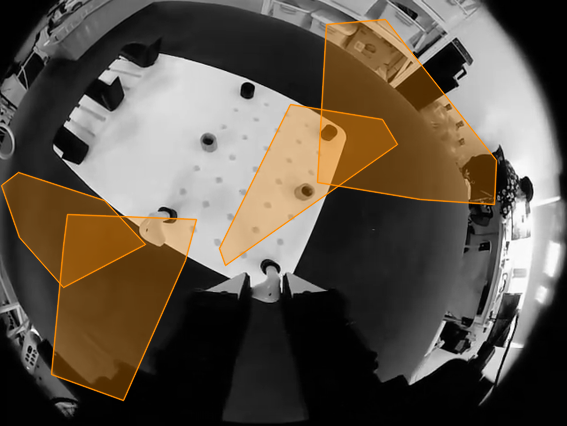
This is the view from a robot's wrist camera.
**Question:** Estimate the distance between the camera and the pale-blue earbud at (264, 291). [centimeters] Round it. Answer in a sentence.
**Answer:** The scene depth at the pale-blue earbud at (264, 291) is 9 cm.

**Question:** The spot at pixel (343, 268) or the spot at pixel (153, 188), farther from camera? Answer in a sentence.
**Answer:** Of the spot at pixel (343, 268) and the spot at pixel (153, 188), the one with the larger depth is the spot at pixel (343, 268).

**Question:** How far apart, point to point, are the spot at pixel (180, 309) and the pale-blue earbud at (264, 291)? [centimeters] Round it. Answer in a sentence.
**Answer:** Between the spot at pixel (180, 309) and the pale-blue earbud at (264, 291), the distance is 8 cm.

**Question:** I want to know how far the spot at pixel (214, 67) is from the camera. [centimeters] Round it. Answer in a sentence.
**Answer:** The spot at pixel (214, 67) lies at roughly 14 cm from the camera.

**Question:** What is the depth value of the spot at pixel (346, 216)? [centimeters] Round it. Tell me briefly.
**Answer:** The depth of the spot at pixel (346, 216) is 16 cm.

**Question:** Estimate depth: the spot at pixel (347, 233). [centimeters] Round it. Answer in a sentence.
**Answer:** Relative to the camera, the spot at pixel (347, 233) sits at a depth of 16 cm.

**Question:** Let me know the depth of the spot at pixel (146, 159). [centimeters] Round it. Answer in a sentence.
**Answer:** The range from the camera to the spot at pixel (146, 159) is 12 cm.

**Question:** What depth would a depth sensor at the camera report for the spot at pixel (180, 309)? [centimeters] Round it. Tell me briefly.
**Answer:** The spot at pixel (180, 309) sits 12 cm from the camera.

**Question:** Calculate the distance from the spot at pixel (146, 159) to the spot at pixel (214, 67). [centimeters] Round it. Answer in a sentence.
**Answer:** Measured in 3D, the distance from the spot at pixel (146, 159) to the spot at pixel (214, 67) is 11 cm.

